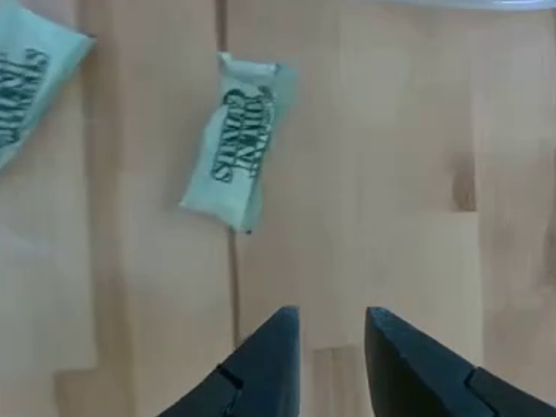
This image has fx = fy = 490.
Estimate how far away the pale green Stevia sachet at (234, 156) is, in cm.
14.8
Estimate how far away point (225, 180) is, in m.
0.149
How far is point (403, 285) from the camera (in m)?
0.166
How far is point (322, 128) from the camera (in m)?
0.162
